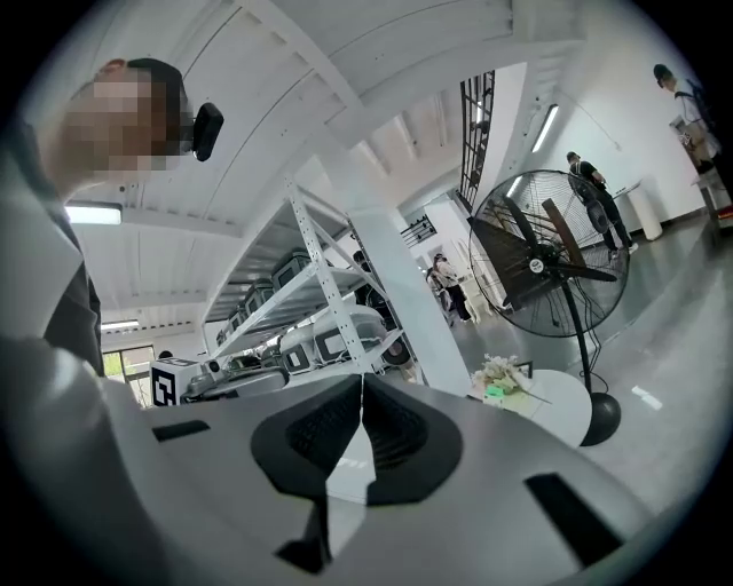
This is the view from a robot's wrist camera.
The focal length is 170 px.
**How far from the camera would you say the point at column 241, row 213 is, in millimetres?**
1654 mm

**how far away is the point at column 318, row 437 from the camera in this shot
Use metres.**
0.066 m

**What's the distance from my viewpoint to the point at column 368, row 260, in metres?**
1.080 m

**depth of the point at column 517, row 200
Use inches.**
22.0 in

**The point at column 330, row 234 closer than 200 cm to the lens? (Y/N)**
Y

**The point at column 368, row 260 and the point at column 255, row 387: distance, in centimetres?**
97.7 cm

